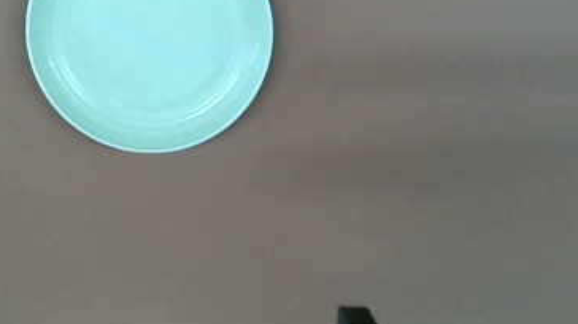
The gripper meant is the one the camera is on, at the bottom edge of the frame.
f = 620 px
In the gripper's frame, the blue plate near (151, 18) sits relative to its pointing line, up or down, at 0.083 metres up.
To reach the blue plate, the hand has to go left.
